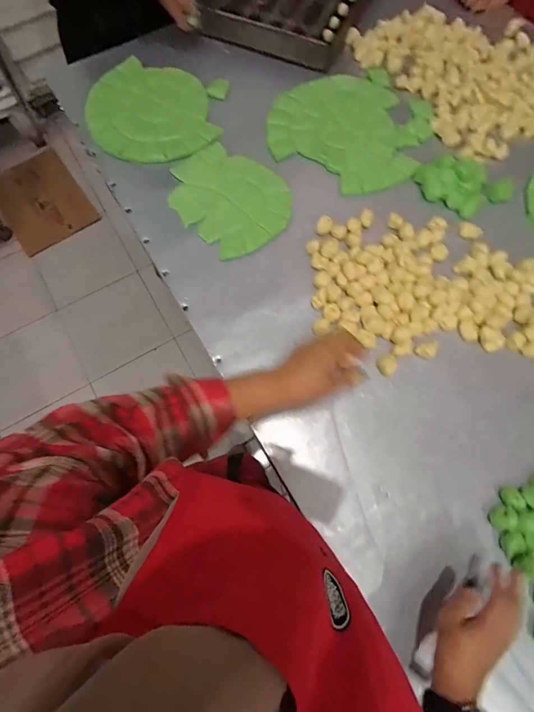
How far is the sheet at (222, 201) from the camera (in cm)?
65.8
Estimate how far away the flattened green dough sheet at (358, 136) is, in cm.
70.7
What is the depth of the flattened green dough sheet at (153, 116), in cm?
72.0
